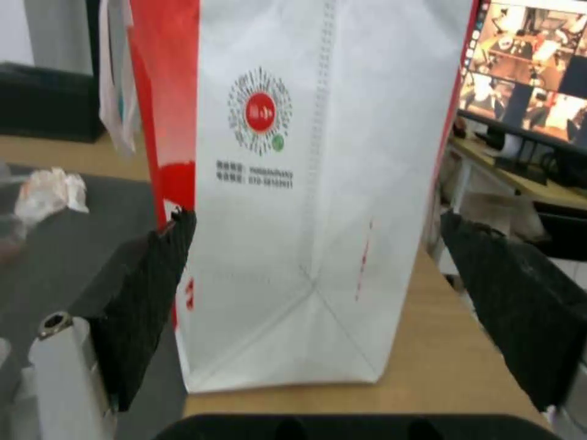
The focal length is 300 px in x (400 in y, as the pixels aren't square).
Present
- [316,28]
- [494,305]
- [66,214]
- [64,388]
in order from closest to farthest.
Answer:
[64,388]
[494,305]
[316,28]
[66,214]

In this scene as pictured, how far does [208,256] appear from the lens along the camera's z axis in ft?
0.77

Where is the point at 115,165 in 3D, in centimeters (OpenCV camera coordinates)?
(-38.3, -8.9, 63.1)

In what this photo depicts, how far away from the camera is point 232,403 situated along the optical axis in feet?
0.91

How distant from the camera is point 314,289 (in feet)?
0.83

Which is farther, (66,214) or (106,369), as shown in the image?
(66,214)

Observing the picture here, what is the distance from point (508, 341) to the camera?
0.09m

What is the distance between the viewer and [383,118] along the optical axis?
0.22 meters

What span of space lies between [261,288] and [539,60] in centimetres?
123.7

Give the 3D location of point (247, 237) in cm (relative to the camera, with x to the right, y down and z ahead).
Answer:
(-3.7, 1.0, 23.4)

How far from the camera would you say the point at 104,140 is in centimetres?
70.4

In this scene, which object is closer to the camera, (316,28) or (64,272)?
(316,28)

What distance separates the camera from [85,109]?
63.6 centimetres

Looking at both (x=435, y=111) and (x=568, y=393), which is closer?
(x=568, y=393)

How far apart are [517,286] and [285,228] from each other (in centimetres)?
16.6

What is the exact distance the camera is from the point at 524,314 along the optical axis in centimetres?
8.5

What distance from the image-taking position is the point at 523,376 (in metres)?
0.09

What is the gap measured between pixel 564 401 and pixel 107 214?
0.57 metres

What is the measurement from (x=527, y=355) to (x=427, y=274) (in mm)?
457

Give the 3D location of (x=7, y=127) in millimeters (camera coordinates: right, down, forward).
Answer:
(-598, -146, 613)

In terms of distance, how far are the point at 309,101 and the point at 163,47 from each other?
0.345 feet

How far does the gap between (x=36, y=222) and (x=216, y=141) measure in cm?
40.3

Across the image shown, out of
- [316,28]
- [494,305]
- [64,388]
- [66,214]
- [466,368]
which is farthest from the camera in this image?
[66,214]
